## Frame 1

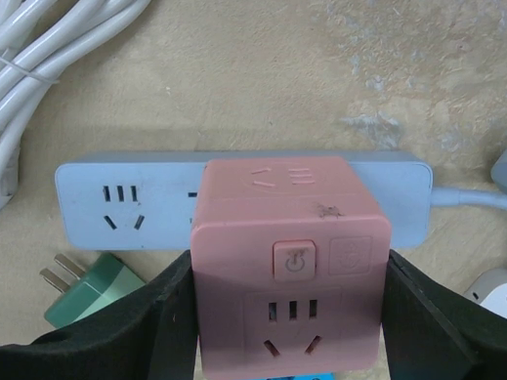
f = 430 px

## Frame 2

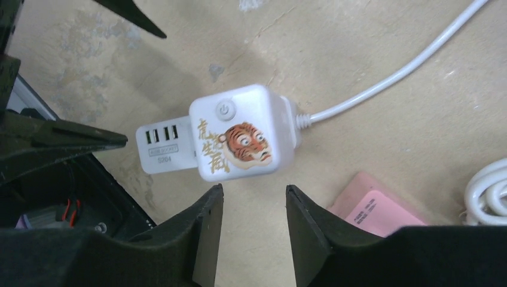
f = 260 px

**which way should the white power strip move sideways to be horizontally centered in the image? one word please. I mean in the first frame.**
right

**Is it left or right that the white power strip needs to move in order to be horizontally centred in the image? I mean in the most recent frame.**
right

